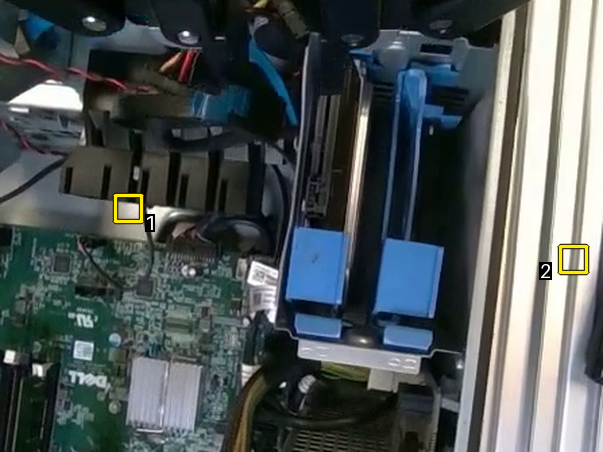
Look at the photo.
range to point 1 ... 14.2 inches
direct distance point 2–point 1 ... 11.6 inches
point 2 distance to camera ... 13.2 inches
